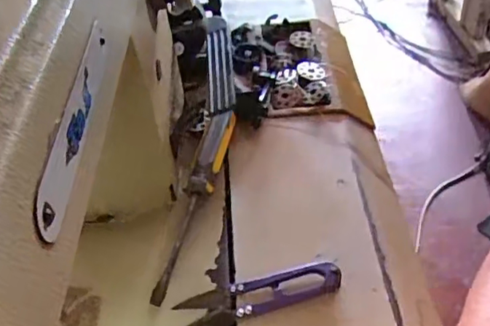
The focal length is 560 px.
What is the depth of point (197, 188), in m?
0.38
